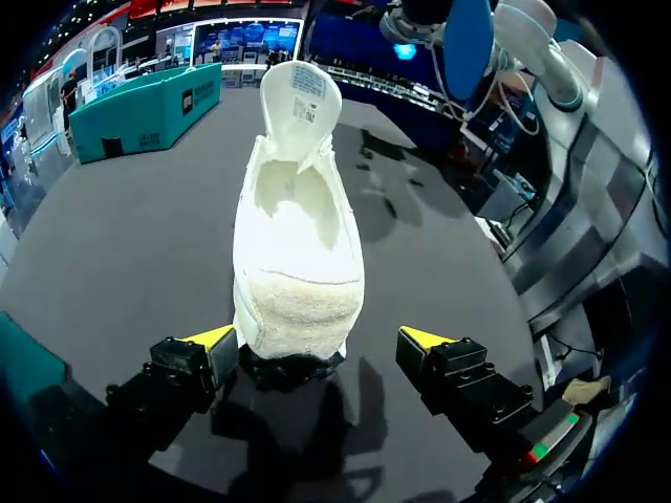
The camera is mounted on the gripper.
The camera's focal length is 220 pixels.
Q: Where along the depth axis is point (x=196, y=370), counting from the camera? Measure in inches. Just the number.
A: 2.3
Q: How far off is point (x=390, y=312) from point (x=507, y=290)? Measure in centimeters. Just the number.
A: 24.2
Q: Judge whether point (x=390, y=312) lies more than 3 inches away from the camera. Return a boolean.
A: True
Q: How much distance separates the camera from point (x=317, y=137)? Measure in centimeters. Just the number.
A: 16.5
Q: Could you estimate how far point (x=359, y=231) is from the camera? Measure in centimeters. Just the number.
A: 27.1
